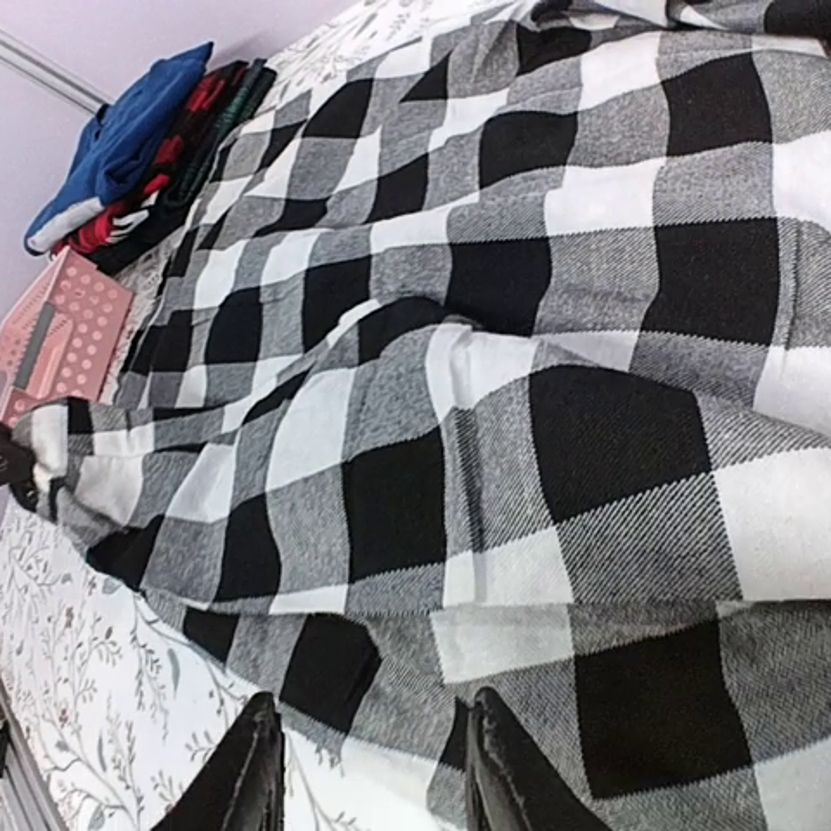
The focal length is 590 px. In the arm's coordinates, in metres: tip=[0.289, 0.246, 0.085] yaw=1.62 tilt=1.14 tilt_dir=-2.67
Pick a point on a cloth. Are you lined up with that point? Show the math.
Cloth: pixel (518, 390)
Going straight down, the gripper lands at: (537, 706)
Gap right in the image: about 0.018 m, ignoring height (the point only appears left of the landing spot because of the viewpoint)
Gap up in the image: about 0.075 m
Image right, in the arm's axes = (cos(yaw), sin(yaw)) = (cos(1.62), sin(1.62)) = (-0.049, 0.999)
Image up, in the arm's axes = (-sin(yaw), cos(yaw)) = (-0.999, -0.049)
Move = gap right * image right + gap up * image up = 0.018 * (-0.049, 0.999) + 0.075 * (-0.999, -0.049) = (-0.076, 0.014) m
Target = tip + move = (0.289, 0.246) + (-0.076, 0.014) = (0.213, 0.260) m
Length of the move = sqrt((-0.076)^2 + 0.014^2) = 0.077 m
Lined up (within 0.02 m)? 0.077 >= 0.02, so no
